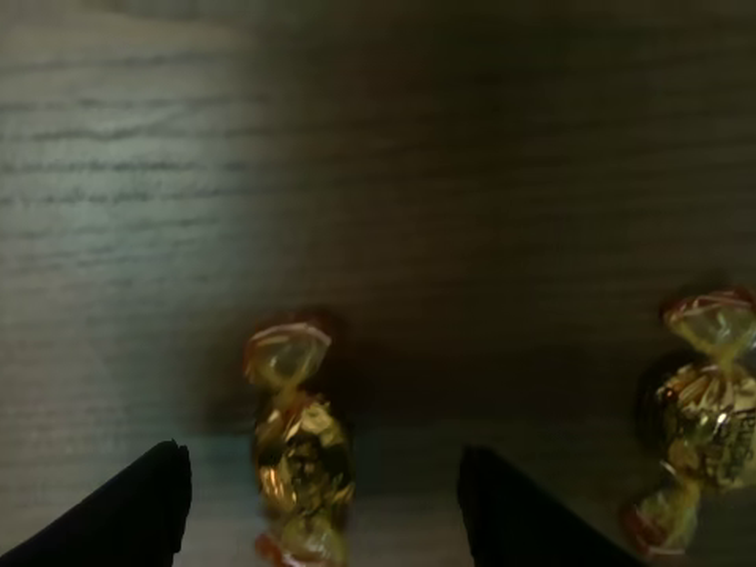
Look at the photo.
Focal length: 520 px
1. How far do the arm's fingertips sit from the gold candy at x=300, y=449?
0.7 cm
